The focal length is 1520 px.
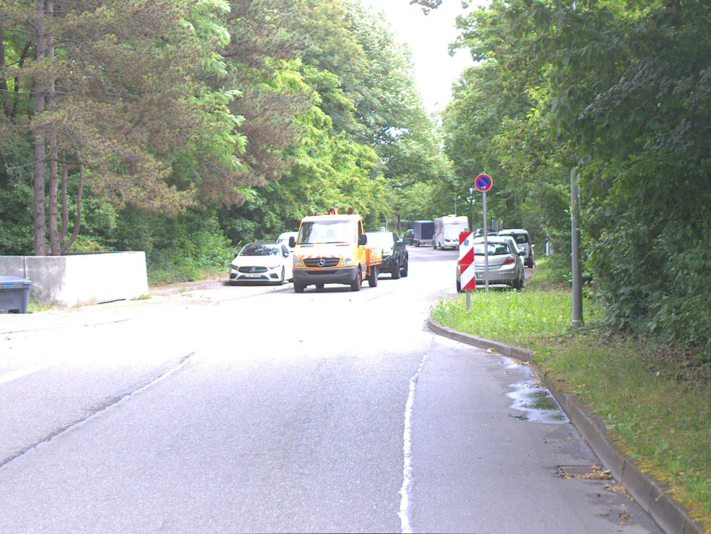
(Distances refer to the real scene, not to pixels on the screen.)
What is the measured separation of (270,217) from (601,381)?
5066 centimetres

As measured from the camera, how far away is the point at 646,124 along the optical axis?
44.8 ft

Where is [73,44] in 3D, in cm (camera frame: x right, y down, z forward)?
(-688, -539, 3706)

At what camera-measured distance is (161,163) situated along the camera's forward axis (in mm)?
36859

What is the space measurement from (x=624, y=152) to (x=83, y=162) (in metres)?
24.7

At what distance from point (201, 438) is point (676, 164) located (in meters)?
4.48

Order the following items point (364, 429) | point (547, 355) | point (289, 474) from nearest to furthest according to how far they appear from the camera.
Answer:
point (289, 474) → point (364, 429) → point (547, 355)

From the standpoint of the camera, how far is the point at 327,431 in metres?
12.2

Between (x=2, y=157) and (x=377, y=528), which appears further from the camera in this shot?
(x=2, y=157)

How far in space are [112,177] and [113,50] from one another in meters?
3.10

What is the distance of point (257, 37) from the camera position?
163 feet

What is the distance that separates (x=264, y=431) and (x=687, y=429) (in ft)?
11.6

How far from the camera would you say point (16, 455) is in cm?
1088

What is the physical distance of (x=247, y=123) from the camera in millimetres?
46379

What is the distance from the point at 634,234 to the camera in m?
17.8

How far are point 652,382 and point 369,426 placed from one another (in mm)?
2458

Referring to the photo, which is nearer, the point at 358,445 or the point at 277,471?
the point at 277,471

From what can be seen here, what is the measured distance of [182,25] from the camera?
37.6 m

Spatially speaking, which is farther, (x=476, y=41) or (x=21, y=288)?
(x=476, y=41)

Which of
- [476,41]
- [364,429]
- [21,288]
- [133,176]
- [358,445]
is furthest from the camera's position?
[476,41]

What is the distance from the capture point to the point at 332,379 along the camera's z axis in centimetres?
1619

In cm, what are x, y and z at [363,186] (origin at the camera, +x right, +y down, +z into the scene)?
(39, -374, 7148)

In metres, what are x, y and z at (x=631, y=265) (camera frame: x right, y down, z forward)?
(3.43, -0.02, 18.96)
